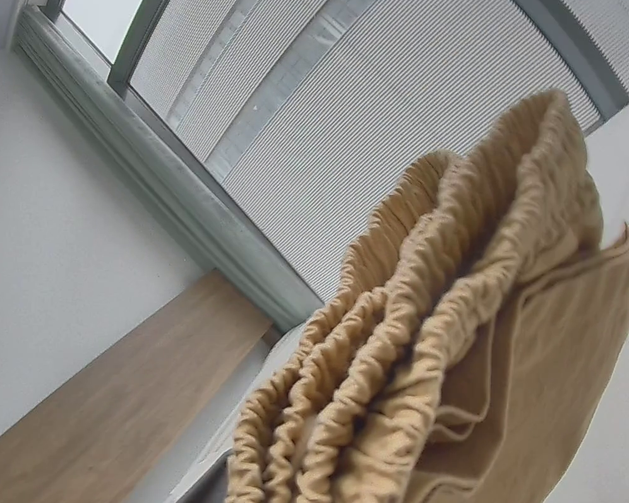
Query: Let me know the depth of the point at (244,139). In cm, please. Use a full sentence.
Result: The point at (244,139) appears at a camera distance of 141.2 centimeters.
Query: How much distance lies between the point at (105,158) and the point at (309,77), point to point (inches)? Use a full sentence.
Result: A straight line from the point at (105,158) to the point at (309,77) would be 43.1 inches long.
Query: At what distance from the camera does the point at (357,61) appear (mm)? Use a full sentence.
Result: Along the camera's viewing axis, the point at (357,61) is 1117 millimeters out.
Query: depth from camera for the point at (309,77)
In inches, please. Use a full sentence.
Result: The distance from the camera to the point at (309,77) is 47.4 inches.
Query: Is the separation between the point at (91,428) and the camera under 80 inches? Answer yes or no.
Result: yes
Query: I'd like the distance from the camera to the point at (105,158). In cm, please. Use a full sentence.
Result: In camera coordinates, the point at (105,158) has a depth of 147.0 centimeters.
